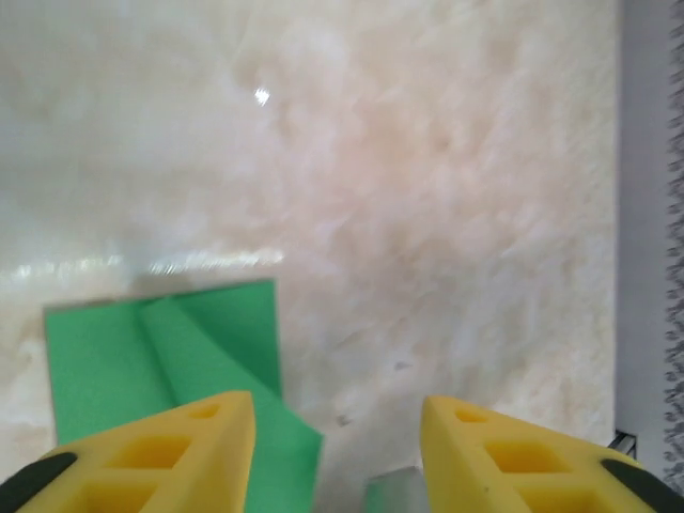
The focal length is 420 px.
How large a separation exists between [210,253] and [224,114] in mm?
62

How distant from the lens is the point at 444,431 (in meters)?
0.076

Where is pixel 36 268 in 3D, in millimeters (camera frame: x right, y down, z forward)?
(-102, 3, 142)

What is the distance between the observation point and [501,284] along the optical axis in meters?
0.349

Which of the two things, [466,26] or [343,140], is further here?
[466,26]

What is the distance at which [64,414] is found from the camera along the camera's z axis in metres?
0.149

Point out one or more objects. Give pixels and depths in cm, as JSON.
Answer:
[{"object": "paper", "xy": [161, 353], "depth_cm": 16.9}]

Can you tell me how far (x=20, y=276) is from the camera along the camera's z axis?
0.458ft

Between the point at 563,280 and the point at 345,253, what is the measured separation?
30.8 centimetres

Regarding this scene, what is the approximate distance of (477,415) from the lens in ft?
0.264

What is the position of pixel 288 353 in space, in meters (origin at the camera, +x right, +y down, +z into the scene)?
(-0.024, 0.047, 0.211)

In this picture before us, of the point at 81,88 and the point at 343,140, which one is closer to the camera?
the point at 81,88

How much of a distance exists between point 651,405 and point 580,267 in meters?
0.322

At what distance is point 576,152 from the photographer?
45.0 centimetres

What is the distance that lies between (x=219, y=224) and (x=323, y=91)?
9.3 centimetres

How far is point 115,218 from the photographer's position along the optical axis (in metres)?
0.158

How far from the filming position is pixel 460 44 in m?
0.301

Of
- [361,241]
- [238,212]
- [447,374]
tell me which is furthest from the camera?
[447,374]
